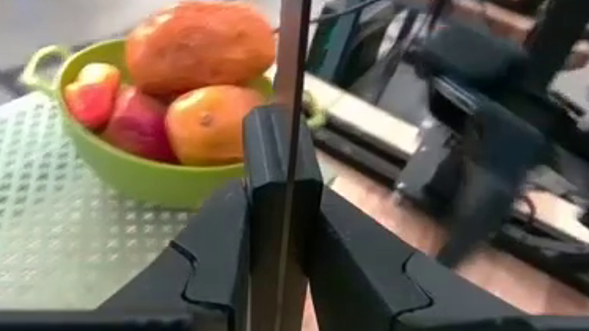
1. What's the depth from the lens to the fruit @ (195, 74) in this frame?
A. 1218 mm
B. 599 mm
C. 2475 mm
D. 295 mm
D
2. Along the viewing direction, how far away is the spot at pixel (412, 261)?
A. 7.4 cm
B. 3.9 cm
A
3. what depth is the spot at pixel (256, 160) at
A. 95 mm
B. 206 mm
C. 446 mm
A
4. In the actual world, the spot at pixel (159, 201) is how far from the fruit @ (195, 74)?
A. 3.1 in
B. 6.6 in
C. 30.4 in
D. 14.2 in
A
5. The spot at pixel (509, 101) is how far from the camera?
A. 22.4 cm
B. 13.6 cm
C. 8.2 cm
A
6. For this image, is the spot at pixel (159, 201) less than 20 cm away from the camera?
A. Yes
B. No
B
